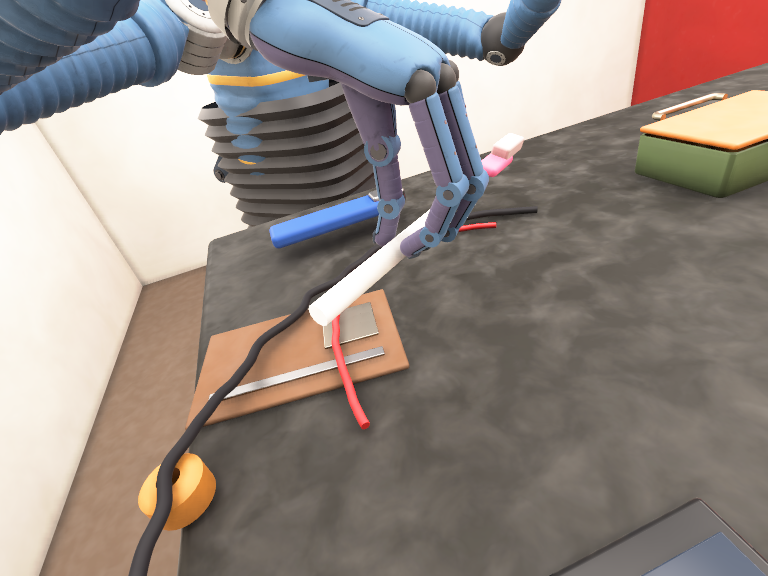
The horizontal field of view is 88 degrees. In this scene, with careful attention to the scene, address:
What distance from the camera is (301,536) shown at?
0.276m

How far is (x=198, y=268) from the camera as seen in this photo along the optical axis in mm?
2351

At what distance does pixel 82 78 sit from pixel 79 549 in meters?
1.184

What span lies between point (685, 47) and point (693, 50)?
0.180 ft

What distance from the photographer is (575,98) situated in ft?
8.578

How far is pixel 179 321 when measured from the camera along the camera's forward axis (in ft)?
6.266

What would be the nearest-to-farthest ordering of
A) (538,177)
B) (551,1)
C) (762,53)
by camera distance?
1. (538,177)
2. (551,1)
3. (762,53)

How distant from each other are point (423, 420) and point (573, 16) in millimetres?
2860

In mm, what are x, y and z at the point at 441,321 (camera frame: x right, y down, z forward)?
(63, 36, 432)

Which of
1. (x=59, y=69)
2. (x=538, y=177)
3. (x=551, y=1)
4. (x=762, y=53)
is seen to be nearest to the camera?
(x=59, y=69)

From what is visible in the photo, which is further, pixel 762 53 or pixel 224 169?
pixel 762 53

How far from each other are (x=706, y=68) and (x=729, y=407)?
285.0cm

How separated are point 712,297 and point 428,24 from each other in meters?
0.951

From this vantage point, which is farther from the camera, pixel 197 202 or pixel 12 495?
pixel 197 202

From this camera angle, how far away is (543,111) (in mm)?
2585

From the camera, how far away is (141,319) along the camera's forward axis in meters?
1.997

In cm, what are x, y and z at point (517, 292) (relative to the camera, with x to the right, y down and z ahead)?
(15.0, 0.5, 44.6)

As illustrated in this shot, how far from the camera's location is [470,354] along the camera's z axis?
0.384 m

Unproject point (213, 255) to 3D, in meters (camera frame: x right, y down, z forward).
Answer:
(-0.298, -0.057, 0.693)

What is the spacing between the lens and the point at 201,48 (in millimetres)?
761

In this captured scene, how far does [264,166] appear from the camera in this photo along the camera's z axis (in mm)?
1034

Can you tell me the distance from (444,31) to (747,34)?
2087 millimetres
